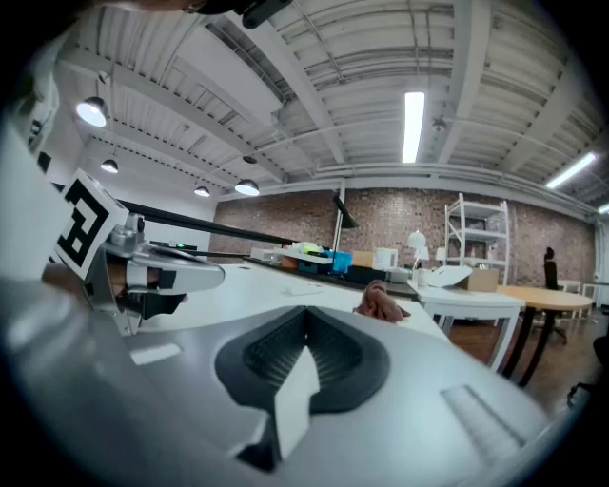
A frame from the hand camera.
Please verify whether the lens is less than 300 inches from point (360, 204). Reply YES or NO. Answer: YES
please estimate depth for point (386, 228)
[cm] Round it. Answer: 260 centimeters
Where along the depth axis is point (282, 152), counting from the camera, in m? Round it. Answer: 3.05 meters
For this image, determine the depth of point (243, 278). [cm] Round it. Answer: 48 centimeters
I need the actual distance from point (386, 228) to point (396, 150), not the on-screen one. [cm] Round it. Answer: 156 centimeters
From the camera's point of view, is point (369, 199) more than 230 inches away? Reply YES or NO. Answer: NO
